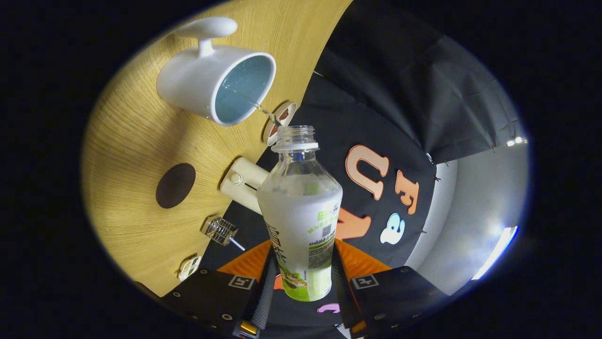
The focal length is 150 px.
> At what distance from the camera does the white mug at [214, 80] appear?
4.6 cm.
> For my depth test, please say which of the spot at [389, 168] and the dark round coaster at [175, 185] is the farther object.
The spot at [389, 168].
> Need depth of the spot at [184, 139] from the camera.
14.6 cm.
> Distance from camera to the spot at [219, 277]: does it exceed 3 cm? Reply YES or NO.
YES.
> Report the depth value at the spot at [198, 99].
5.2 cm.
> More than 4 cm between the camera and the spot at [353, 261]? Reply YES or NO.
YES.
> In this picture, how far from the camera is the spot at [354, 165]?
78.2 cm.
